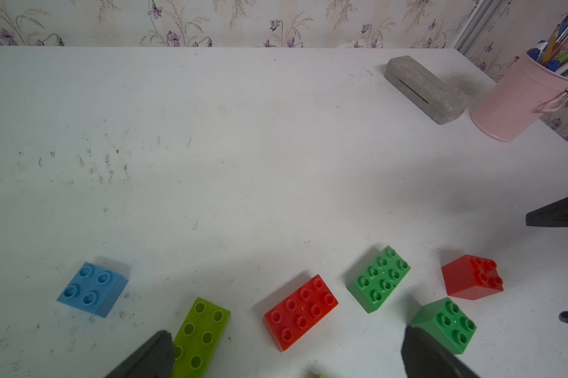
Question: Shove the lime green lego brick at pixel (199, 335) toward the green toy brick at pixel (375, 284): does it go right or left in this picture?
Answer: Right

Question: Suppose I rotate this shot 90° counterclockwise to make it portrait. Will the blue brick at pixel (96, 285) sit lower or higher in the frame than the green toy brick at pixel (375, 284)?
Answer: Lower

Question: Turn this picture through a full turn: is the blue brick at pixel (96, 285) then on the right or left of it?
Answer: Left

